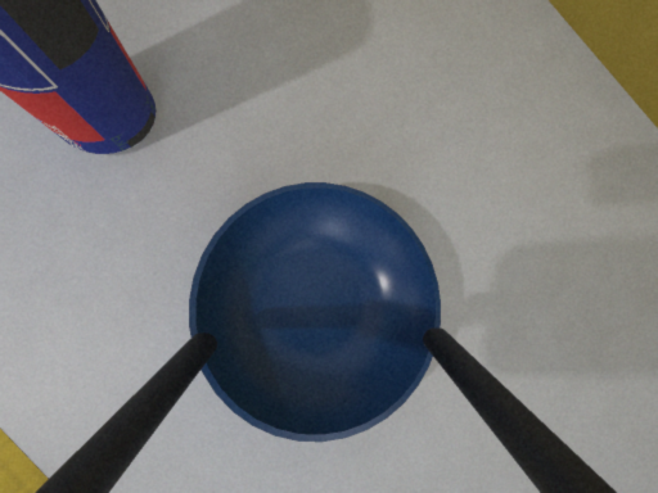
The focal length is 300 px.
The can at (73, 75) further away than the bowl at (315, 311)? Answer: Nope.
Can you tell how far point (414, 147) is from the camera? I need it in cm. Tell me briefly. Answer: The camera sees point (414, 147) at a depth of 20.7 cm.
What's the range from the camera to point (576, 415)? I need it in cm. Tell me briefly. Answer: Looking through the camera, point (576, 415) is about 19.2 cm away.
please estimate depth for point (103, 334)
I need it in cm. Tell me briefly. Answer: The depth of point (103, 334) is 15.5 cm.
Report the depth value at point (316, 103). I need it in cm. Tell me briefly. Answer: By my estimate, point (316, 103) is 20.0 cm from the camera.
